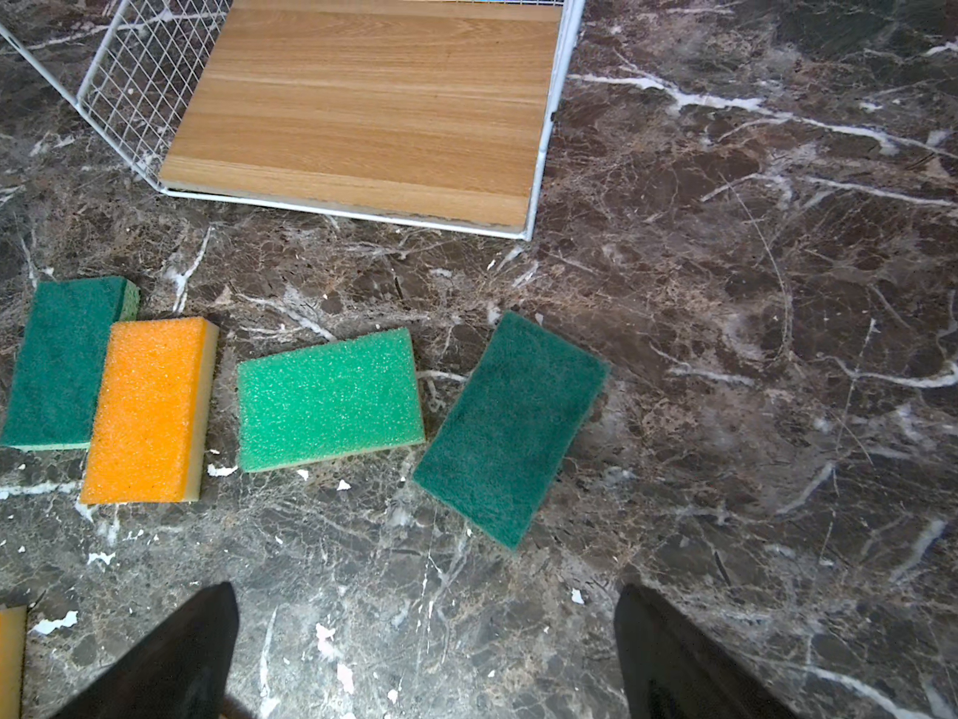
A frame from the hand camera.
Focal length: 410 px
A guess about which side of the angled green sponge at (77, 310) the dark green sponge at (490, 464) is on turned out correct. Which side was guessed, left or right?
Right
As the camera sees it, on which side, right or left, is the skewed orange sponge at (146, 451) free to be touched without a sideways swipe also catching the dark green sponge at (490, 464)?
Left
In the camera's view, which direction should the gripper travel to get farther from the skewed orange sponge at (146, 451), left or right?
Right
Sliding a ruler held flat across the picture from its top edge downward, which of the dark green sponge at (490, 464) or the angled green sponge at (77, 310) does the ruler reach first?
The angled green sponge
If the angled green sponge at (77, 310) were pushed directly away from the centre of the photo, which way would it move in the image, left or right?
Left
